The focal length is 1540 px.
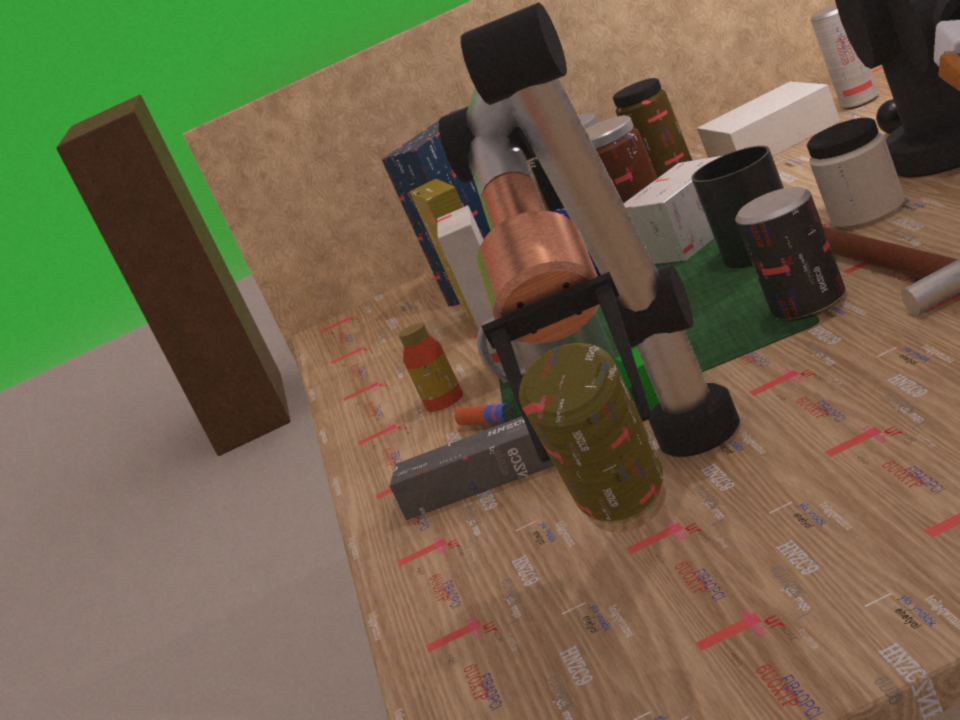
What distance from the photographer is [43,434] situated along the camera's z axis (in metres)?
5.221

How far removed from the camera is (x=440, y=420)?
63.96 inches

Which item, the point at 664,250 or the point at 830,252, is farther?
the point at 664,250

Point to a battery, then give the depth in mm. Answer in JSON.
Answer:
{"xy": [484, 414], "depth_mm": 1541}

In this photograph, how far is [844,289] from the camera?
4.812 feet

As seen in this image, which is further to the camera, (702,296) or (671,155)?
(671,155)

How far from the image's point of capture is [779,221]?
1421mm

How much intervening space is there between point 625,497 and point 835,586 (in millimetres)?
162

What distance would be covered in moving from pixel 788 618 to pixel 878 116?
3.340 feet

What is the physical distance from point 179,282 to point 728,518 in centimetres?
306.4

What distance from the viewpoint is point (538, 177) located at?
2.168 meters

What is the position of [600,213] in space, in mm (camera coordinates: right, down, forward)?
(93, -113, 1187)

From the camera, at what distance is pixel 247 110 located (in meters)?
2.109

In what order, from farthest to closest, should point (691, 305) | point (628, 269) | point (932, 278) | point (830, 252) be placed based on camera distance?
point (691, 305), point (830, 252), point (932, 278), point (628, 269)

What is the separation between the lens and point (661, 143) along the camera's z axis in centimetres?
208.4

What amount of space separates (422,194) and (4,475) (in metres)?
3.497

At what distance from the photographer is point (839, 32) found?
2.023m

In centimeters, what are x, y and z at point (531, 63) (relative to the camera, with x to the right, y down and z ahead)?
(3.6, -20.9, 108.5)
